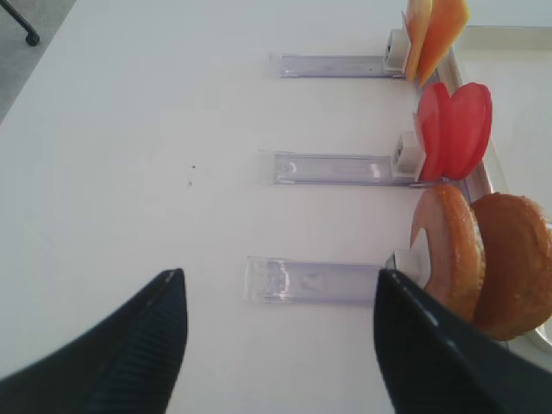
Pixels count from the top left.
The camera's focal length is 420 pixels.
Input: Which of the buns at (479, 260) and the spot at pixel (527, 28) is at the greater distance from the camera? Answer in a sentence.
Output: For the buns at (479, 260) versus the spot at pixel (527, 28), the deeper object is the spot at pixel (527, 28).
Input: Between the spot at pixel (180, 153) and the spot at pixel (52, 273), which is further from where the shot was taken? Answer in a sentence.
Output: For the spot at pixel (52, 273) versus the spot at pixel (180, 153), the deeper object is the spot at pixel (180, 153).
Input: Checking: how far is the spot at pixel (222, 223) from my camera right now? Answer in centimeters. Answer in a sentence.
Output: Relative to the camera, the spot at pixel (222, 223) sits at a depth of 36.6 centimetres.
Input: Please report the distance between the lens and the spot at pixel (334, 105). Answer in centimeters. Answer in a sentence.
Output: The camera depth at the spot at pixel (334, 105) is 44.7 centimetres.
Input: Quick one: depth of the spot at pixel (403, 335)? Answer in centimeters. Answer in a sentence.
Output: The depth of the spot at pixel (403, 335) is 9.5 centimetres.
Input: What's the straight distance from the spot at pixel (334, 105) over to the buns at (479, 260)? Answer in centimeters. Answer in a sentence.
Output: Measured point to point, the spot at pixel (334, 105) and the buns at (479, 260) are 25.2 centimetres apart.
